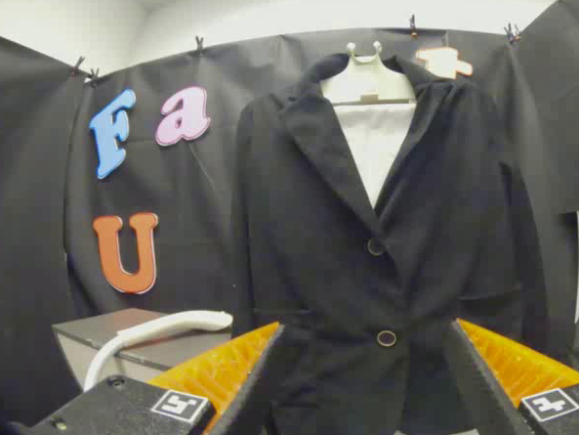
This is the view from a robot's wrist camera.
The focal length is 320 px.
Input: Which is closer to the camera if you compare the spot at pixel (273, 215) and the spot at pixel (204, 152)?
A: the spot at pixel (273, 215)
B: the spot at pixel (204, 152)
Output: A: the spot at pixel (273, 215)
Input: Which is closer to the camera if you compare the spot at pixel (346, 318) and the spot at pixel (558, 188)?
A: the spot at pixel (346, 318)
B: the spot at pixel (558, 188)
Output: A: the spot at pixel (346, 318)
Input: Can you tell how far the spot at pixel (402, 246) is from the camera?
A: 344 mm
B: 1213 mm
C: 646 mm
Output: A: 344 mm
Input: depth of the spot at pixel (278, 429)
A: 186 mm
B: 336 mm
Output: B: 336 mm
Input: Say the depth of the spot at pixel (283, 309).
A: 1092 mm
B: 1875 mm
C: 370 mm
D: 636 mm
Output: C: 370 mm
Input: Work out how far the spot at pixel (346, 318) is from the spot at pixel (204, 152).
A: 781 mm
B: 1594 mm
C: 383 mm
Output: A: 781 mm
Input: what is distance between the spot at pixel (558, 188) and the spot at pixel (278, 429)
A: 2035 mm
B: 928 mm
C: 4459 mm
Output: B: 928 mm
